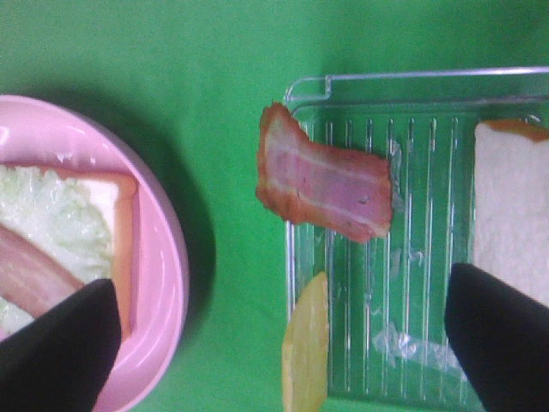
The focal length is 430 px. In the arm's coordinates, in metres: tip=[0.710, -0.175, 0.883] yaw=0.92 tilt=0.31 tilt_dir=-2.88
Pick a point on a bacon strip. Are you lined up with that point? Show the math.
Bacon strip: pixel (311, 182)
Spot straight below the gripper: (324, 209)
Error right in the image: about -0.007 m
Error up in the image: about 0.015 m
Image right, in the arm's axes = (cos(yaw), sin(yaw)) = (cos(0.92), sin(0.92)) = (0.606, 0.796)
Image up, in the arm's axes = (-sin(yaw), cos(yaw)) = (-0.796, 0.606)
Move = error right * image right + error up * image up = -0.007 * (0.606, 0.796) + 0.015 * (-0.796, 0.606) = (-0.016, 0.004) m
Goal = tip + move = (0.710, -0.175) + (-0.016, 0.004) = (0.694, -0.171) m
Distance to move = sqrt((-0.016)^2 + 0.004^2) = 0.016 m
Lined up (within 0.02 m)? 0.016 < 0.02, so yes
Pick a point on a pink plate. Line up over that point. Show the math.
Pink plate: pixel (40, 133)
Spot straight below the gripper: (324, 209)
Error right in the image: about -0.179 m
Error up in the image: about 0.037 m
Image right, in the arm's axes = (cos(yaw), sin(yaw)) = (cos(0.92), sin(0.92)) = (0.606, 0.796)
Image up, in the arm's axes = (-sin(yaw), cos(yaw)) = (-0.796, 0.606)
Move = error right * image right + error up * image up = -0.179 * (0.606, 0.796) + 0.037 * (-0.796, 0.606) = (-0.138, -0.120) m
Goal = tip + move = (0.710, -0.175) + (-0.138, -0.120) = (0.572, -0.295) m
Distance to move = sqrt((-0.138)^2 + (-0.120)^2) = 0.183 m
Already lined up (within 0.02 m)? 0.183 >= 0.02, so no
